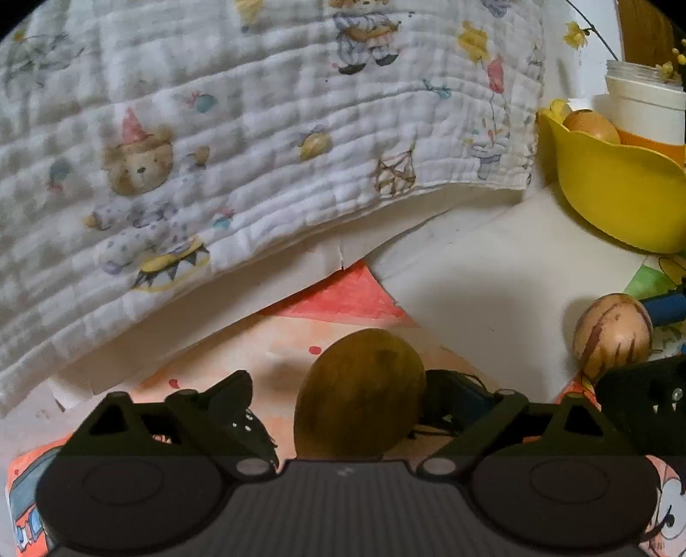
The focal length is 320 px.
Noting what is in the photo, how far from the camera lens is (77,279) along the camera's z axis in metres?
0.09

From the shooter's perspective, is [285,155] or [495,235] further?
[495,235]

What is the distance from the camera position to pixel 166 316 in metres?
0.14

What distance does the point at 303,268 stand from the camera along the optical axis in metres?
0.18

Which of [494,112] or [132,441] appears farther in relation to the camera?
[494,112]

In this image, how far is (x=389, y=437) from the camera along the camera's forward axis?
12.2 centimetres

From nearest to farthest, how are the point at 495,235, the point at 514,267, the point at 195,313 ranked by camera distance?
the point at 195,313, the point at 514,267, the point at 495,235

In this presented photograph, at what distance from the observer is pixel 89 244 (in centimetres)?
9.2

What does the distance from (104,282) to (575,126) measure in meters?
0.32

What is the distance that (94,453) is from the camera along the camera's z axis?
0.161 ft

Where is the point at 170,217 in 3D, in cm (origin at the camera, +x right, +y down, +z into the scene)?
(-7.2, -3.3, 11.4)

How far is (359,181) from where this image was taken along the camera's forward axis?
156mm

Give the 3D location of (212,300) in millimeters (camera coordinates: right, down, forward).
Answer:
(-70, 2, 156)

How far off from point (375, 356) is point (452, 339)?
0.244 feet

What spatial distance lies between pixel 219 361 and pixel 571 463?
0.607 ft

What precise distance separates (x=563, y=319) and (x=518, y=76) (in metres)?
0.18

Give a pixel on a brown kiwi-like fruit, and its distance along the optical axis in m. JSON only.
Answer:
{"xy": [360, 394], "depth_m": 0.118}

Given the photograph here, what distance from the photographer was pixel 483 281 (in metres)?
0.21
